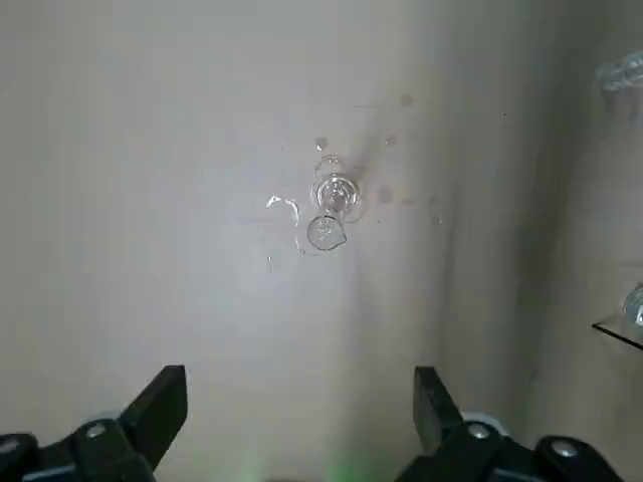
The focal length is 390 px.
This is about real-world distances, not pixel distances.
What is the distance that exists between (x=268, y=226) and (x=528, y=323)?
416 millimetres

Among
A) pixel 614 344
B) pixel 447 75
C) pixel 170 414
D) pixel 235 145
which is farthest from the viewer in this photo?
pixel 614 344

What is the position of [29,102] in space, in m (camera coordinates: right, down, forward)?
(-0.418, -0.205, 0.550)

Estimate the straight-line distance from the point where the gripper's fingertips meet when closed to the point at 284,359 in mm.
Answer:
493

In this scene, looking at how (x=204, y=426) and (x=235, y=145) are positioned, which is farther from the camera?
(x=204, y=426)

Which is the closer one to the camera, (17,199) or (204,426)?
(17,199)

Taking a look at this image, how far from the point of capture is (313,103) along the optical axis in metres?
0.524

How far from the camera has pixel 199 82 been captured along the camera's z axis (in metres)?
0.527

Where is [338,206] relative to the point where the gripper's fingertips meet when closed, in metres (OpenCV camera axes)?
(0.029, -0.108, 0.402)

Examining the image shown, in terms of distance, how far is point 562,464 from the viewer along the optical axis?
8.4cm

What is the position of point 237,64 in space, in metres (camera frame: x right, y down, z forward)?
(-0.114, -0.243, 0.518)

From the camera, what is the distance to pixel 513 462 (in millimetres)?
92

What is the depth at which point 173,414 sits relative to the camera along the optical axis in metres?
0.132

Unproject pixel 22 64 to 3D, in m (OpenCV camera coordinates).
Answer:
(-0.417, -0.252, 0.537)

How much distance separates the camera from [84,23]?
51.7 centimetres

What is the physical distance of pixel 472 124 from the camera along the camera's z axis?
0.517 metres

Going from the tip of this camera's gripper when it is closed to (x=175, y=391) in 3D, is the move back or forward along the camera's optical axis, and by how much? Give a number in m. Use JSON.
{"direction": "back", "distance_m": 0.022}

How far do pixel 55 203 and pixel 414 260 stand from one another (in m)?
0.546

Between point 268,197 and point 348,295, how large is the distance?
18.8 cm

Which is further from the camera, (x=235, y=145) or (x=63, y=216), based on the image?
(x=63, y=216)

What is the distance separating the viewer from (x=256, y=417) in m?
0.661

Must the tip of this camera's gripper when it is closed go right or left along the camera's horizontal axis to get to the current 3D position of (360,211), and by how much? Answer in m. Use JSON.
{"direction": "right", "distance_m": 0.061}

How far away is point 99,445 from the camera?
0.092 meters

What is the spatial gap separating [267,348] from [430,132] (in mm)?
408

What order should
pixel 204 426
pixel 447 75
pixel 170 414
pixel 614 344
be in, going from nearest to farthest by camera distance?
pixel 170 414 → pixel 447 75 → pixel 614 344 → pixel 204 426

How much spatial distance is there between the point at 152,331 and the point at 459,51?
0.612 metres

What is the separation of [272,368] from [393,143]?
39.6 centimetres
